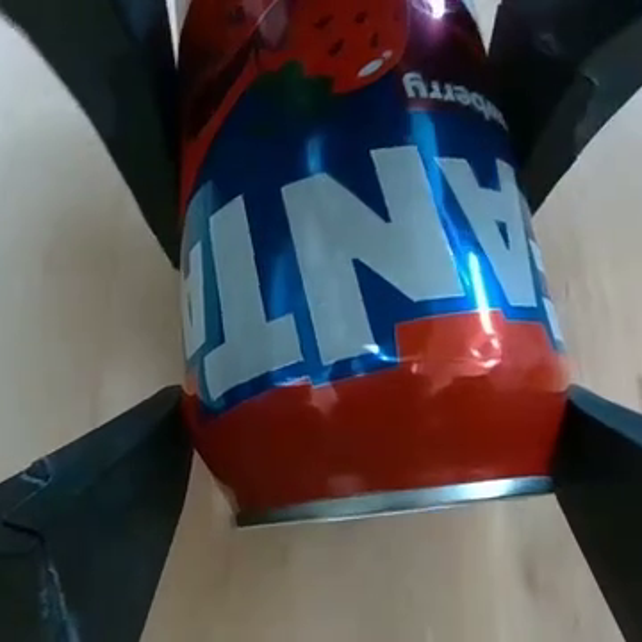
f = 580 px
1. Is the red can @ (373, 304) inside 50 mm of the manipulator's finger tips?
yes
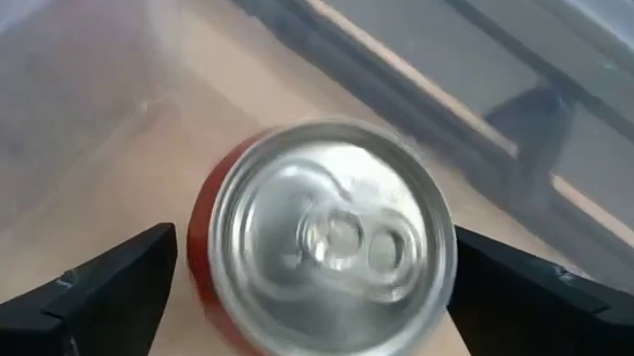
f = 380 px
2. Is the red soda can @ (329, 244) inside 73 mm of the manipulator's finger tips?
yes
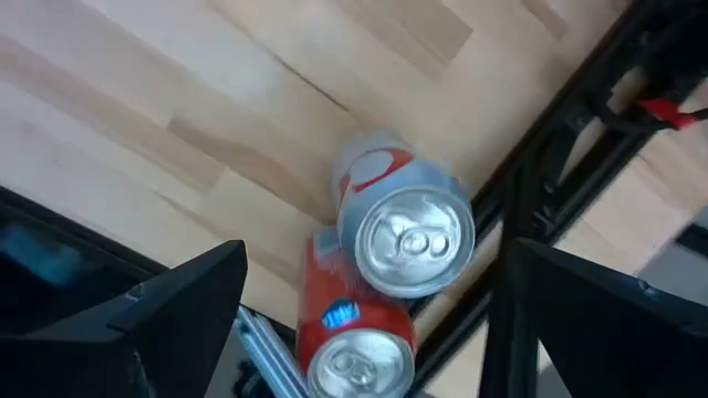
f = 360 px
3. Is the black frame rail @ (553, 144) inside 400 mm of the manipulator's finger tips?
yes
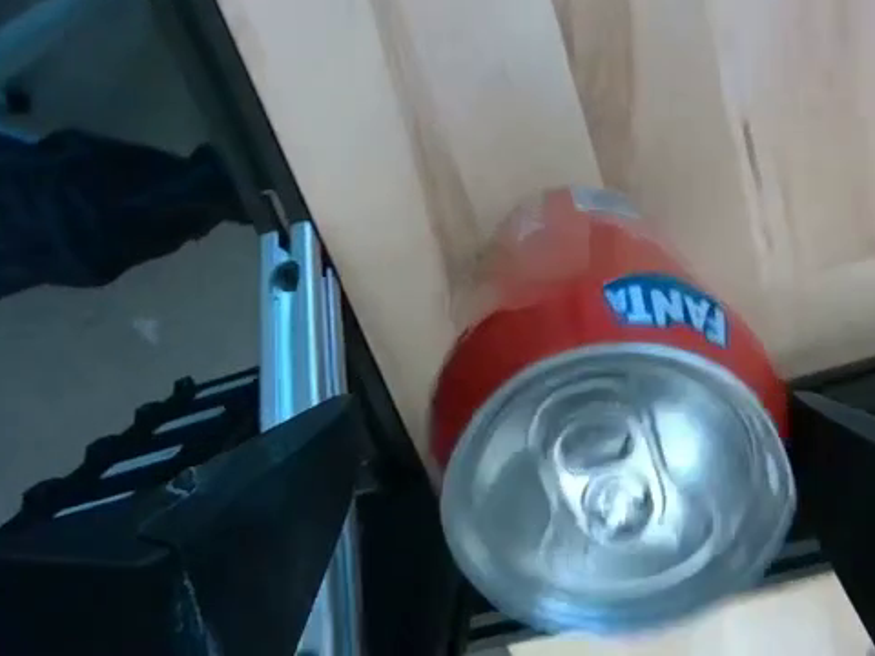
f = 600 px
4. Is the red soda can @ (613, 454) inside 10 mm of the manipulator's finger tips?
no
